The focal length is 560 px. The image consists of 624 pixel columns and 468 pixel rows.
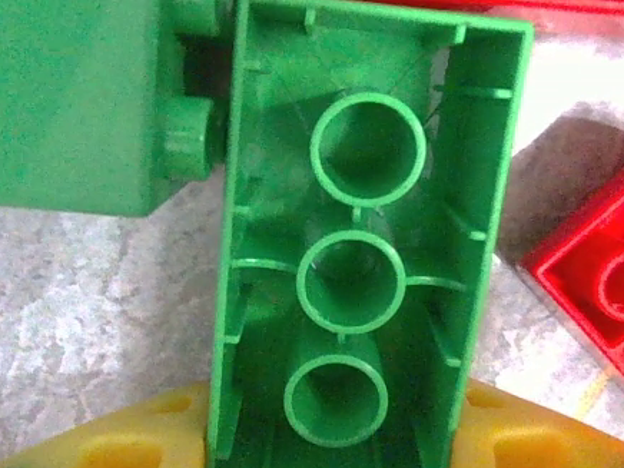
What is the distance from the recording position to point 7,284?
0.09 m

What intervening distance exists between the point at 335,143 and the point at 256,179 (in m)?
0.01

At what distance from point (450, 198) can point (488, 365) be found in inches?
1.31

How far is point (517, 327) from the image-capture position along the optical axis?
0.310 ft

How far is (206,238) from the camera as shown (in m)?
0.09

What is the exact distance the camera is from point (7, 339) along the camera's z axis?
9.3 centimetres

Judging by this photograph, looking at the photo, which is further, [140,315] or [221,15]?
[140,315]

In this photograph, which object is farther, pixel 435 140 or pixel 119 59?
pixel 435 140

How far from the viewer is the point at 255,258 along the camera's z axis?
72 millimetres

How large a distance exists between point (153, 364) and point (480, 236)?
0.06m

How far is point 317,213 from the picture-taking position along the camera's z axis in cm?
8.3

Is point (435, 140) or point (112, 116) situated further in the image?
point (435, 140)

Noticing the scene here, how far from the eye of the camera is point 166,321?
9.3cm

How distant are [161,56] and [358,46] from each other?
0.03 metres

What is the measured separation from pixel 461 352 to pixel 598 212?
0.03m

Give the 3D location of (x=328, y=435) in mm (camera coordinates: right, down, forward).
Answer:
(2, 27, 76)

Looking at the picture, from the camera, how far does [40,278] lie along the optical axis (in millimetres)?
90

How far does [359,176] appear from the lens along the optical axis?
77mm

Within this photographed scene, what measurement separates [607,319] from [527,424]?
0.059 feet

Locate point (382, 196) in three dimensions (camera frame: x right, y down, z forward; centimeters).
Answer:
(0.8, -0.4, 6.7)

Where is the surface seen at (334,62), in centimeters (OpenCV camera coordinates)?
(0.3, -2.5, 7.9)
